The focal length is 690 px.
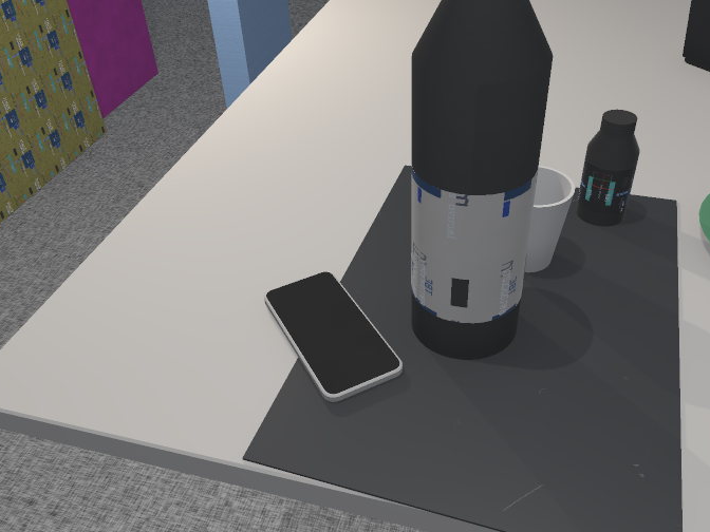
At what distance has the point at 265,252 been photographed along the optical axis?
0.678 m

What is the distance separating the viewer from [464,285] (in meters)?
0.503

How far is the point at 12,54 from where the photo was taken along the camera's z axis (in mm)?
2216

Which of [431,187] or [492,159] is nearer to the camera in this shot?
[492,159]

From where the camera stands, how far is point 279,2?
1.746m

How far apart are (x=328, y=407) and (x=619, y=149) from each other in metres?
0.355

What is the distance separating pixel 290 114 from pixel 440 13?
515 mm

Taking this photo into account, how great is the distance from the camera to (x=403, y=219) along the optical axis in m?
0.707

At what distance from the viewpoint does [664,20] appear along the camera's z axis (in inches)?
43.39

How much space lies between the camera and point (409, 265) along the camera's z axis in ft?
2.125

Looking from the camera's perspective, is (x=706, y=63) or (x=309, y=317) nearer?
(x=309, y=317)

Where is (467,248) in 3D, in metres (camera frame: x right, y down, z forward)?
(0.078, -0.012, 0.482)

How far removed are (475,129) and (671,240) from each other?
33.0 cm

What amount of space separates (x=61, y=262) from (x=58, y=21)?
0.907 meters

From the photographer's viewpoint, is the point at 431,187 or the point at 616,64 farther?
the point at 616,64

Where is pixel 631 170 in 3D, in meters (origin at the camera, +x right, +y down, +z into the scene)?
(0.256, -0.089, 0.645)

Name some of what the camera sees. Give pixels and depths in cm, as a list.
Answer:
- bottle (609, 170): 64.2 cm
- phone (332, 336): 56.7 cm

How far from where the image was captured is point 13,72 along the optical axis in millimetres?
2231
